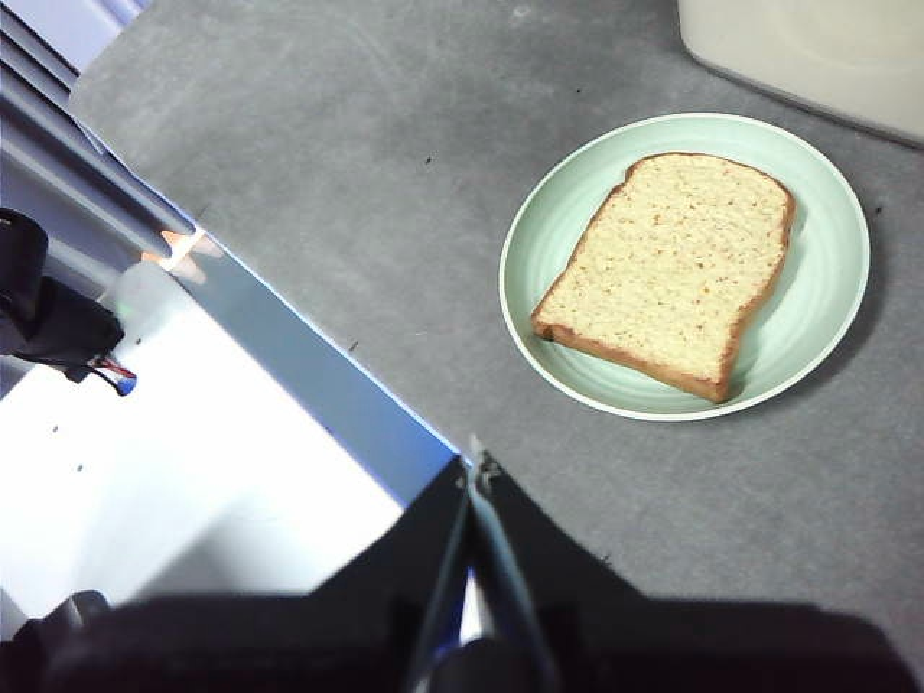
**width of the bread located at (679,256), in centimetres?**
11 centimetres

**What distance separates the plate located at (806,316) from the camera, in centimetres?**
35 centimetres

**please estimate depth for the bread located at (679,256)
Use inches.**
14 inches

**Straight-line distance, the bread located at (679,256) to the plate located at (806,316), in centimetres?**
7 centimetres

